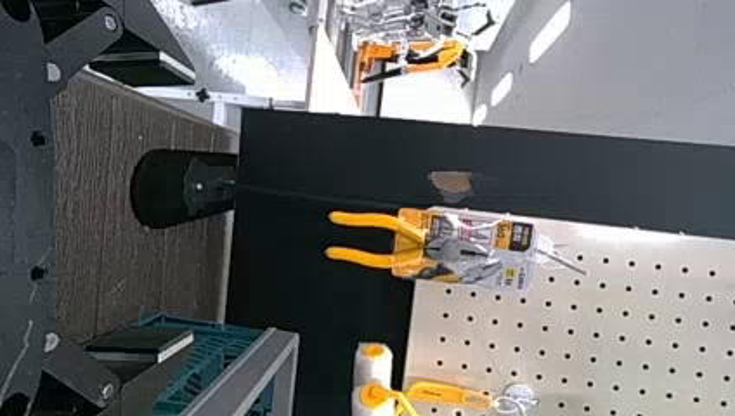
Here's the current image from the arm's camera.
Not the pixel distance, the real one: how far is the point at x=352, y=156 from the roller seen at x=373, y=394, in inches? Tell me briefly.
It comes to 11.6 in.
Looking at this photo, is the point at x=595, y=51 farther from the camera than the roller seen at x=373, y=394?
yes
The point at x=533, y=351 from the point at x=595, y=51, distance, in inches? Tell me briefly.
approx 86.2 in
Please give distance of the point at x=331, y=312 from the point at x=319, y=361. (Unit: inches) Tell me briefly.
2.7 in or so.
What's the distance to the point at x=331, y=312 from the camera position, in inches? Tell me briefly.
The depth is 20.0 in.
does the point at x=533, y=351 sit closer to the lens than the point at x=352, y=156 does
yes
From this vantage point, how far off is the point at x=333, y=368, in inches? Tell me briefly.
The camera is 19.9 in from the point at x=333, y=368.
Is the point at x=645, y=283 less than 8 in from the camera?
no
